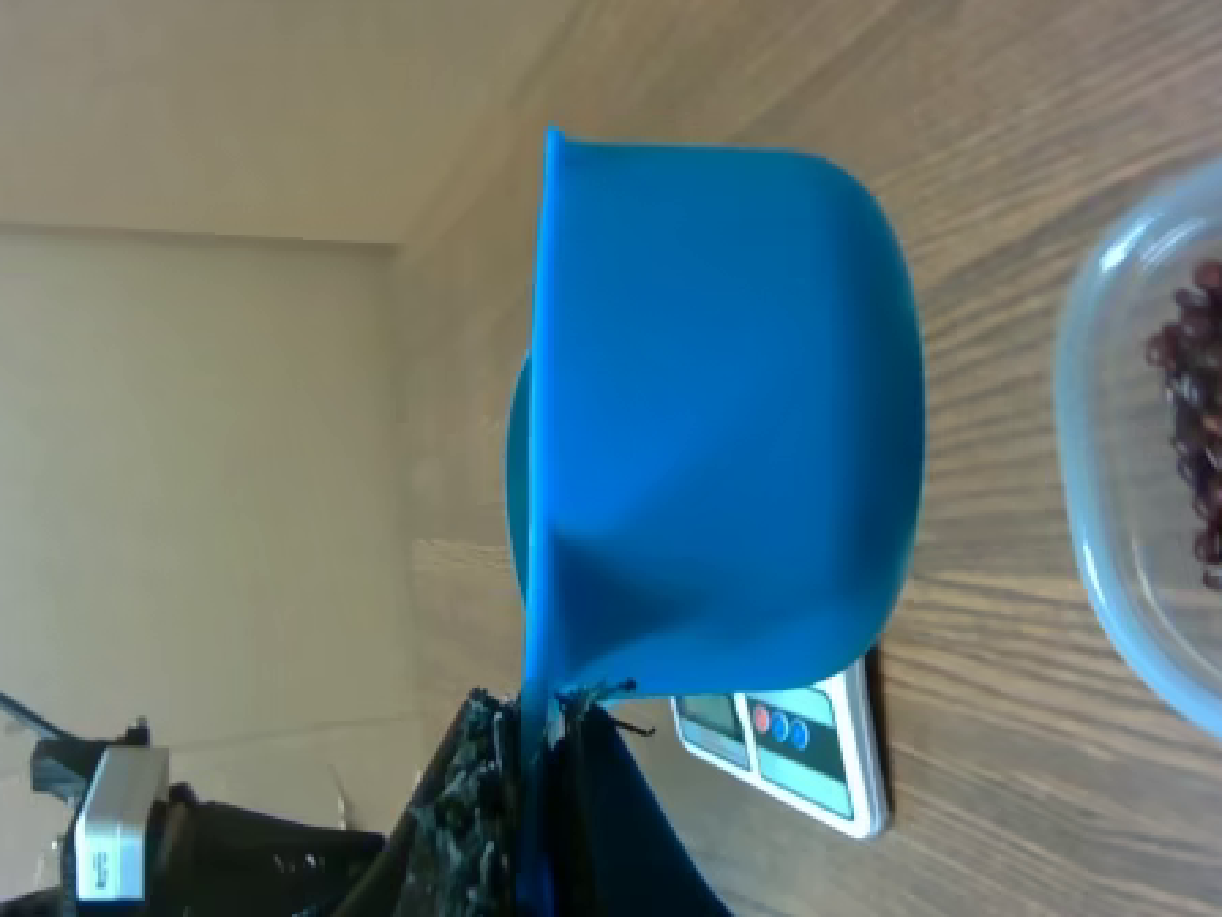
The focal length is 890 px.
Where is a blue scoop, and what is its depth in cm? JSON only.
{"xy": [718, 402], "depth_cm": 9.7}
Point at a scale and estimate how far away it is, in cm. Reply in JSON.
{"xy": [792, 740], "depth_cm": 38.6}
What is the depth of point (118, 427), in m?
0.96
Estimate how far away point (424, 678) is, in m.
1.07
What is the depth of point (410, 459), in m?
1.08
